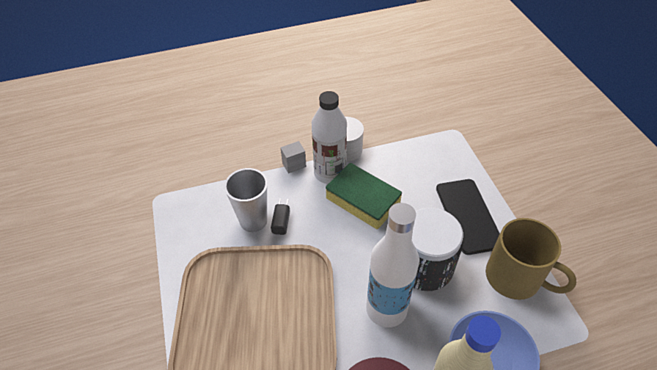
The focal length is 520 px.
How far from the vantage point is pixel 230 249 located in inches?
31.61

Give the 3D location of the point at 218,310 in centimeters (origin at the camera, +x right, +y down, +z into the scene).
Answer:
(-15.9, 18.1, 74.7)

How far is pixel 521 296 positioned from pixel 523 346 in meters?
0.080

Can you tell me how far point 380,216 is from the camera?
815 mm

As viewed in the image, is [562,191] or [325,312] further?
[562,191]

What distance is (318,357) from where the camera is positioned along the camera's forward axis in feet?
2.302

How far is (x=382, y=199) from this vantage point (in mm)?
837

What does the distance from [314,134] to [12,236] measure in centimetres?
51.8

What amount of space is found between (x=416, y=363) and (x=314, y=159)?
36.6cm

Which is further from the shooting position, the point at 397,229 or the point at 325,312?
the point at 325,312

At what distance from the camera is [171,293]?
0.769m

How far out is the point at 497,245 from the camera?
72.7 centimetres

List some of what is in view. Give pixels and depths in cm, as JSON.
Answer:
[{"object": "bottle", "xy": [393, 269], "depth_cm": 61.7}, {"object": "phone", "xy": [469, 215], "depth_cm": 84.3}, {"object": "cup", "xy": [246, 189], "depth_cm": 82.6}]

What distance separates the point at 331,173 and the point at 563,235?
1.277 feet

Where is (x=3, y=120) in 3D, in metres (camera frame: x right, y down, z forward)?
(-0.639, -0.128, 1.014)

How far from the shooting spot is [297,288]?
2.519 ft

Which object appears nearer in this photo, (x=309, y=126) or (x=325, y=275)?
(x=325, y=275)

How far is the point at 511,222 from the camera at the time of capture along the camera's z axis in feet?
2.404
